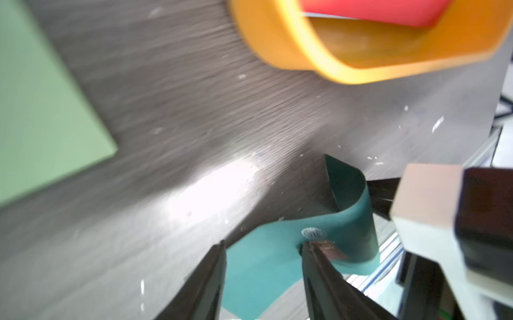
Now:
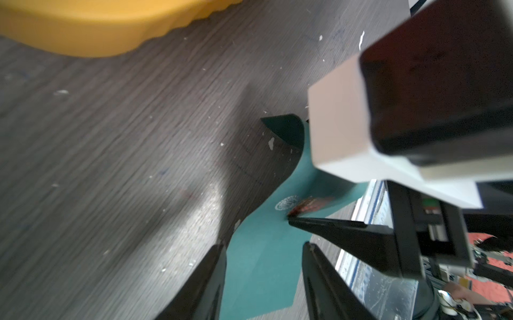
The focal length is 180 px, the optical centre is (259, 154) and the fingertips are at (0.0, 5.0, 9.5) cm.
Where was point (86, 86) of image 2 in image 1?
[254, 77]
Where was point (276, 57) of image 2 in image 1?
[366, 108]
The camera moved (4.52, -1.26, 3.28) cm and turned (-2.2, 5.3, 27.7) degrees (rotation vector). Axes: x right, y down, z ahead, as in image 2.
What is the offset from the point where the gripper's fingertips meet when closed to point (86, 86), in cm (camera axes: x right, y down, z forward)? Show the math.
Same point in image 1: (254, 77)
Lens distortion: small
Without the rotation = (254, 77) rotated by (2.2, -5.3, -27.7) degrees = (199, 83)
Parallax in x = 199 - 86 = 113 px
Pixels from centre = 199 - 259 = -60 px
Depth = (focal length × move right - pixels from centre × move ahead) / parallax = (180 × 4.52 - (-60) × 3.28) / 113 = (813.6 - (-196.8)) / 113 = 1010.4 / 113 = 8.9 cm
Right of the camera ≈ -8.7 cm
Down from the camera ≈ -3.2 cm
Offset = (right, down, depth) - fingertips = (-8.7, -3.2, 8.9) - (0.0, 5.0, 9.5) = (-8.7, -8.2, -0.6) cm
Between the fingers? no
